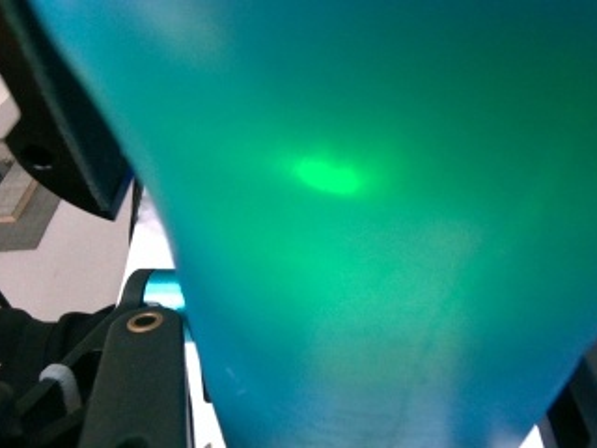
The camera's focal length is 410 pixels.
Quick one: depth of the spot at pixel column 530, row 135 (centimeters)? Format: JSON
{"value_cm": 4}

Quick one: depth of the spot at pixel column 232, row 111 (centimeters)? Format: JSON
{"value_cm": 5}

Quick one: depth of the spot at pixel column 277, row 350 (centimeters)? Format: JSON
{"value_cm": 6}

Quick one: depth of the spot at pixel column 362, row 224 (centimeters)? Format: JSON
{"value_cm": 5}

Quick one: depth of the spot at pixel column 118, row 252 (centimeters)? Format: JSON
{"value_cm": 116}

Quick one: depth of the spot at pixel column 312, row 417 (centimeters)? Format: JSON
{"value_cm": 7}

